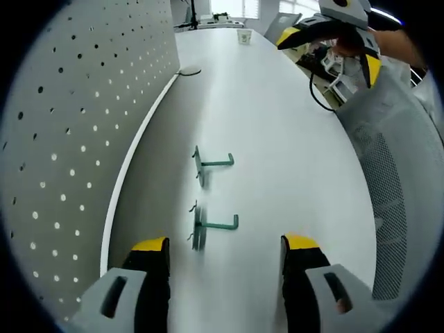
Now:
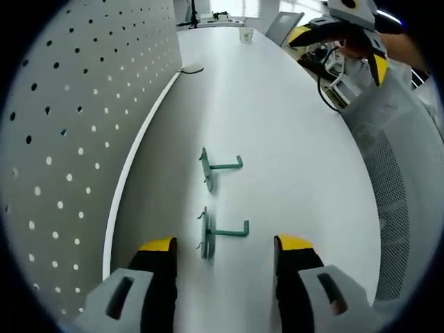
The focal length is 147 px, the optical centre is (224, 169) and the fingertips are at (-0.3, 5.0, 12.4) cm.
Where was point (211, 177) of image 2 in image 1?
[203, 173]
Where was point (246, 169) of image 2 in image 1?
[238, 166]
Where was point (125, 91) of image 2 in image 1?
[125, 94]
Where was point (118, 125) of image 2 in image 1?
[118, 125]
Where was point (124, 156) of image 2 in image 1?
[123, 154]
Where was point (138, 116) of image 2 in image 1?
[137, 117]
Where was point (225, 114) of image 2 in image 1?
[220, 114]
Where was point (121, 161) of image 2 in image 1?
[120, 159]
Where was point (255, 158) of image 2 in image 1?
[249, 156]
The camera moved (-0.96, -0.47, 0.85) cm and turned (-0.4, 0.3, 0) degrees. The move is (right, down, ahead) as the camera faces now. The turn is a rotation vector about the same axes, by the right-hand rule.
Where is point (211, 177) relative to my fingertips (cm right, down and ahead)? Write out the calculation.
Match in image 1: (203, 173)
Lens distortion: small
Corrected for the turn = (203, 173) rotated by (0.4, -0.3, 0) degrees = (202, 172)
Shift in x = 202 - 211 = -9 px, too small to triangulate
Depth by eye ~ 15.0 cm
Right of the camera = (x - centre x) * depth / focal length = (211 - 224) * 15.0 / 147 = -1.3 cm
Down from the camera = (y - centre y) * depth / focal length = (177 - 169) * 15.0 / 147 = 0.8 cm
From the fingertips = (right, down, depth) - fingertips = (-1.3, 0.8, 15.0) - (-0.3, 5.0, 12.4) = (-1.0, -4.2, 2.6) cm
Would closing now pinch that exact spot? no
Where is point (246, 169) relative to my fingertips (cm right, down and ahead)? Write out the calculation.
Match in image 1: (238, 166)
Lens distortion: small
Corrected for the turn = (238, 166) rotated by (0.4, -0.3, 0) degrees = (237, 165)
Shift in x = 237 - 246 = -9 px, too small to triangulate
Depth by eye ~ 15.7 cm
Right of the camera = (x - centre x) * depth / focal length = (246 - 224) * 15.7 / 147 = 2.3 cm
Down from the camera = (y - centre y) * depth / focal length = (169 - 169) * 15.7 / 147 = 0.0 cm
From the fingertips = (right, down, depth) - fingertips = (2.3, 0.0, 15.7) - (-0.3, 5.0, 12.4) = (2.6, -5.0, 3.3) cm
Would closing now pinch that exact spot? no
